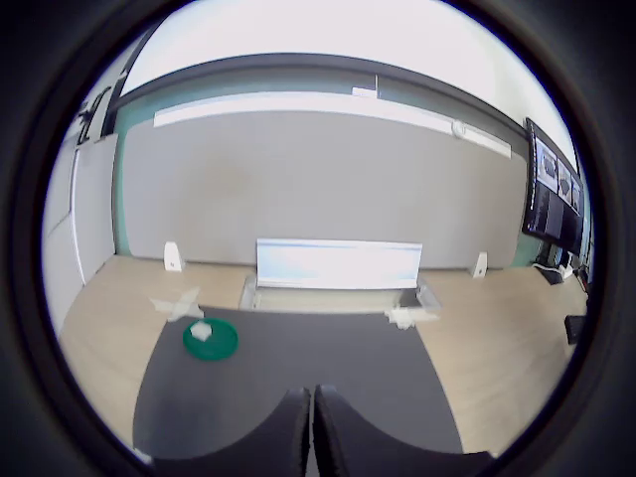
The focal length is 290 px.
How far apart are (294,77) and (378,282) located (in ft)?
1.39

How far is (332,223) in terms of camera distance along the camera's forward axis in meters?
0.51

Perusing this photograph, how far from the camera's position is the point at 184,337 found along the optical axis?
33.5 cm

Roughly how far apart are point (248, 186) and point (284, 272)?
6.72 inches

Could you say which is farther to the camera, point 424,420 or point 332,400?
point 424,420

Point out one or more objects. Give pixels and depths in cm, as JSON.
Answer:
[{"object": "lid", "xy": [210, 340], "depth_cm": 34.0}]

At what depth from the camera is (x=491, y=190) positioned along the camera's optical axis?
1.616ft

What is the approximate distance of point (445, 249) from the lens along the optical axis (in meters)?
0.55

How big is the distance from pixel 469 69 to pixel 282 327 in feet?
2.09

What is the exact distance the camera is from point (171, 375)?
26.1 centimetres

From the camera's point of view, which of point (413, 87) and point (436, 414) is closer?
point (436, 414)

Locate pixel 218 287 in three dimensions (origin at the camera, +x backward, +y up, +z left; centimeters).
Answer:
(-47.6, -7.5, 18.5)

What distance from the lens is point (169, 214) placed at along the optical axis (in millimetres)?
475

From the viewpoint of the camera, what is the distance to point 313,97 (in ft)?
1.34

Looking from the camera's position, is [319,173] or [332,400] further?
[319,173]

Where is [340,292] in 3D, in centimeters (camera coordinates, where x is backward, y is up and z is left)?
(-53.2, -8.7, -3.7)

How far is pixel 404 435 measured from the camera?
0.21m

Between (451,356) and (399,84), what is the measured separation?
47.2 cm
